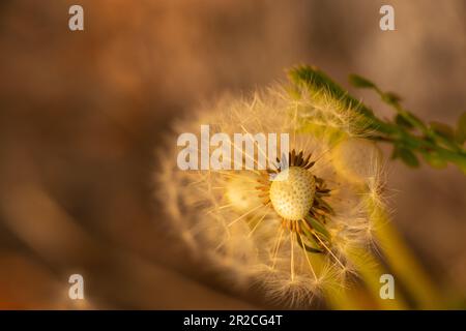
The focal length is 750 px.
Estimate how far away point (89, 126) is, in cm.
17.1
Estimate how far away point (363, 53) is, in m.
0.170
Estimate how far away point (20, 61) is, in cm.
16.8
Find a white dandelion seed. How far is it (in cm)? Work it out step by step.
Position in the image: (278, 209)
Opposite edges: (186, 242), (375, 147)
Apparent size = sqrt((375 - 186)**2 + (242 - 147)**2) = 212 px
True size ~ 3.7 cm
Distance = focal length * true size / apparent size = 750 * 3.7 / 212 = 13.1 cm
